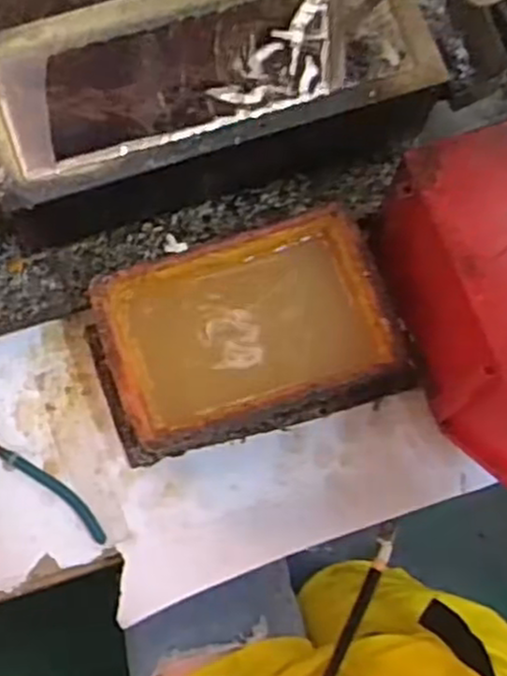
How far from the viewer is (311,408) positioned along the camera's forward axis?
0.578 metres

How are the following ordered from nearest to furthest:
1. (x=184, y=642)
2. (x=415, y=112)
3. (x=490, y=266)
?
(x=490, y=266) < (x=184, y=642) < (x=415, y=112)

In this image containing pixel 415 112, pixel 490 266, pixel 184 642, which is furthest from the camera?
pixel 415 112

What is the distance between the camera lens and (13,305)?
601 mm

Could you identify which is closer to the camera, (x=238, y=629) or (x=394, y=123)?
(x=238, y=629)

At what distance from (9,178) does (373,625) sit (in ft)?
1.460

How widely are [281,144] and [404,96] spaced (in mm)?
99

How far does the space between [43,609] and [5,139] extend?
0.982 metres

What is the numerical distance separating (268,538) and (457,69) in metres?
0.386

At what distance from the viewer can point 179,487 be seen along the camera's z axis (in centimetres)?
56.3

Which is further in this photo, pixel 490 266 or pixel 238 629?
pixel 238 629

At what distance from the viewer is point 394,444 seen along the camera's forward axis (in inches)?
22.88

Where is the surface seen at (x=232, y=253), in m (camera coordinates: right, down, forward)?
(-0.016, -0.059, 0.562)

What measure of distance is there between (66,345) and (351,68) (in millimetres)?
300

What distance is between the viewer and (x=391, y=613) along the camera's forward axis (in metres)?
0.592

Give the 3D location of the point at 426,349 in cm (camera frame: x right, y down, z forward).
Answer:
(13.3, 1.1, 58.9)

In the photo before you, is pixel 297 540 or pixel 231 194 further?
pixel 231 194

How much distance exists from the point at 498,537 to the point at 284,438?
45.63 inches

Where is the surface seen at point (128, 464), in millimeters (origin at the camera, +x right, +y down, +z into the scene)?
(-97, 98, 566)

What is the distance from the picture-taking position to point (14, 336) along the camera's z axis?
597mm

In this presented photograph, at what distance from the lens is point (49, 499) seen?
54.9 centimetres

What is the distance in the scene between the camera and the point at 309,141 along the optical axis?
615 mm

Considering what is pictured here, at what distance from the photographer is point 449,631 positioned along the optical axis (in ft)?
1.756
